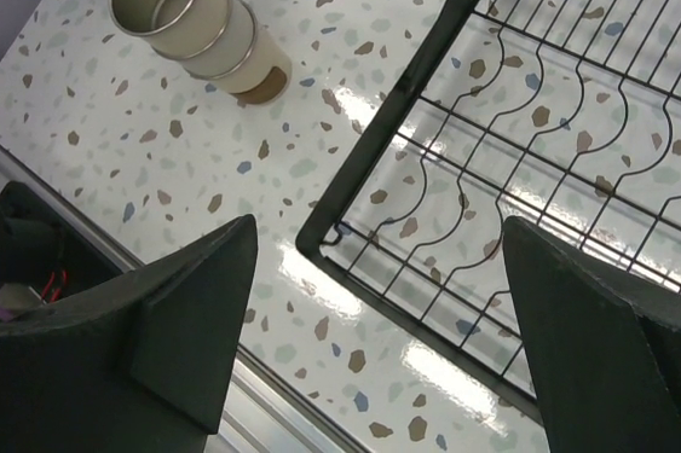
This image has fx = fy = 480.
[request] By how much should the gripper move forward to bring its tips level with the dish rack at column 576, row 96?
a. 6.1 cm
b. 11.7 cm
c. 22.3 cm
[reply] c
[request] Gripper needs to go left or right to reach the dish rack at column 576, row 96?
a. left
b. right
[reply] b
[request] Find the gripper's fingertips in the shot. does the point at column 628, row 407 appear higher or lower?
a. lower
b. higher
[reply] a
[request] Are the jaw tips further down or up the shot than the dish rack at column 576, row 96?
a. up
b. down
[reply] b
